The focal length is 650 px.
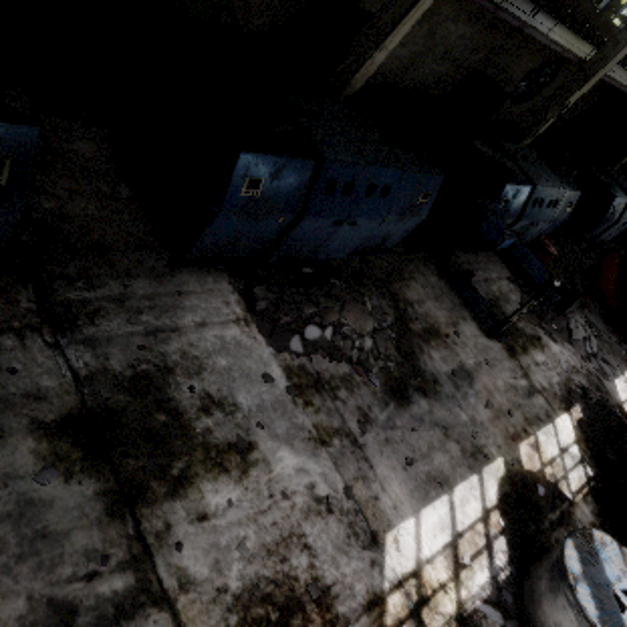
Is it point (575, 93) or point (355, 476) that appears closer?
point (355, 476)

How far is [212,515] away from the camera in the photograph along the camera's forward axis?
21.6ft

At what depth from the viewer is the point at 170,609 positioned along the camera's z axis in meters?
5.78

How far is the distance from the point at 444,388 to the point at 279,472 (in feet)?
13.5

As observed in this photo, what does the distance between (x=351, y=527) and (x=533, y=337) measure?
26.3ft

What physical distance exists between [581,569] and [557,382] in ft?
18.8

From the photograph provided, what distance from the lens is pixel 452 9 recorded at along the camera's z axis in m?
16.3

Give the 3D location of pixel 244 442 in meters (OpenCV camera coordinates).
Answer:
(-0.77, 1.41, 7.33)

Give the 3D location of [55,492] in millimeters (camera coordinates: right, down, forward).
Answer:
(-2238, 1527, 5709)

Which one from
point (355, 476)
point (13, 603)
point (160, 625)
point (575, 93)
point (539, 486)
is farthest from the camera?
point (575, 93)

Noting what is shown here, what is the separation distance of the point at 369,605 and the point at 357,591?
0.19m

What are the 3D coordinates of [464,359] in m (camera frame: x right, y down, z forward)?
(2.68, 0.78, 11.63)

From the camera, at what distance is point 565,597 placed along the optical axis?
8.07 meters

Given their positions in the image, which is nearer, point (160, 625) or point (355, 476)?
point (160, 625)

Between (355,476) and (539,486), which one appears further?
(539,486)

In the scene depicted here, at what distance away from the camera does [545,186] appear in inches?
594

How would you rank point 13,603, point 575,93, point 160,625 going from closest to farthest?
point 13,603, point 160,625, point 575,93

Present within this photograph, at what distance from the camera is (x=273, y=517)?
23.1 ft

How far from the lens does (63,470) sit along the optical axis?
586 cm

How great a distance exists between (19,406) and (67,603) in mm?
1747

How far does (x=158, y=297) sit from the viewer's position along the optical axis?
7808mm

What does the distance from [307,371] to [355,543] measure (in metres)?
2.24

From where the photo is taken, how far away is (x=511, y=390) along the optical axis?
12044 mm
